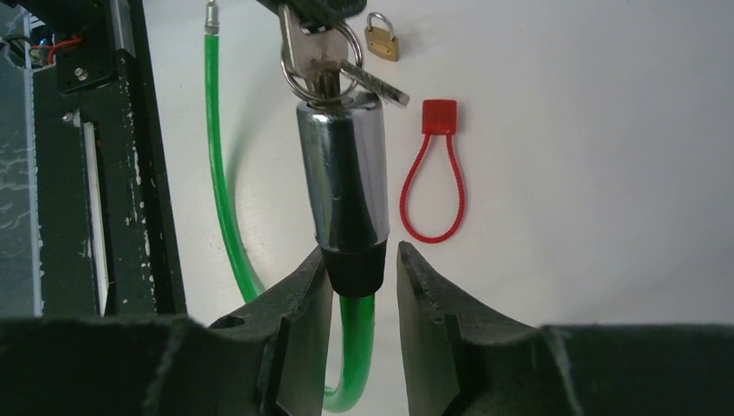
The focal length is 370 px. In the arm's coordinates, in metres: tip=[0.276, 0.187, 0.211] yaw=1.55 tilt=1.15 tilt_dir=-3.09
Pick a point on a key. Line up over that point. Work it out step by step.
Key: pixel (352, 73)
Where the gripper would land: (366, 250)
Error right in the picture: about 0.008 m (as if seen from straight overhead; perspective puts the point's pixel left of the landing spot)
Error up in the picture: about 0.030 m
Picture right, in the arm's axes = (cos(yaw), sin(yaw)) = (cos(1.55), sin(1.55)) = (0.021, 1.000)
Picture up, in the arm's axes = (-sin(yaw), cos(yaw)) = (-1.000, 0.021)
Move = error right * picture right + error up * picture up = 0.008 * (0.021, 1.000) + 0.030 * (-1.000, 0.021) = (-0.030, 0.009) m
New position = tip + move = (0.276, 0.187) + (-0.030, 0.009) = (0.246, 0.196) m
Length of the move = sqrt((-0.030)^2 + 0.009^2) = 0.031 m
Lined up before the move (within 0.02 m)? 0.031 >= 0.02, so no
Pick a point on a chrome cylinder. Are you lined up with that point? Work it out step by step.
Chrome cylinder: pixel (340, 129)
Where the gripper would land: (366, 250)
Error right in the picture: about 0.006 m (as if seen from straight overhead; perspective puts the point's pixel left of the landing spot)
Error up in the picture: about 0.017 m
Picture right, in the arm's axes = (cos(yaw), sin(yaw)) = (cos(1.55), sin(1.55)) = (0.021, 1.000)
Picture up, in the arm's axes = (-sin(yaw), cos(yaw)) = (-1.000, 0.021)
Move = error right * picture right + error up * picture up = 0.006 * (0.021, 1.000) + 0.017 * (-1.000, 0.021) = (-0.017, 0.006) m
New position = tip + move = (0.276, 0.187) + (-0.017, 0.006) = (0.259, 0.193) m
Length of the move = sqrt((-0.017)^2 + 0.006^2) = 0.018 m
Lined up (within 0.02 m)? 0.018 < 0.02, so yes
